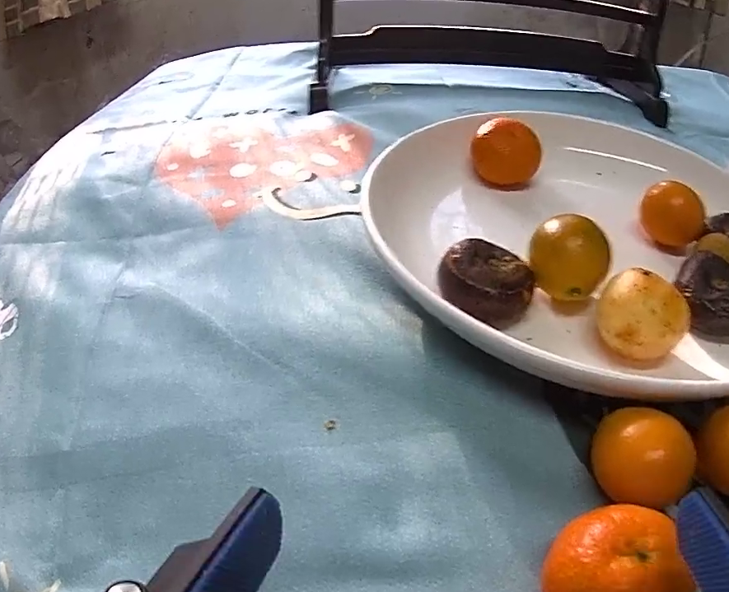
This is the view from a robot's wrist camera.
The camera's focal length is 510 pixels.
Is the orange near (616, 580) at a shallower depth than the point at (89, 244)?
Yes.
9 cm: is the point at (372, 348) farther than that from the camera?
Yes.
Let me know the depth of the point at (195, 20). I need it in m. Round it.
0.98 m.
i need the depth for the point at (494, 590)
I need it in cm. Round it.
13 cm.
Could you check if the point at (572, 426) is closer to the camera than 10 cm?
No.
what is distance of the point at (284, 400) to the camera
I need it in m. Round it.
0.19 m.
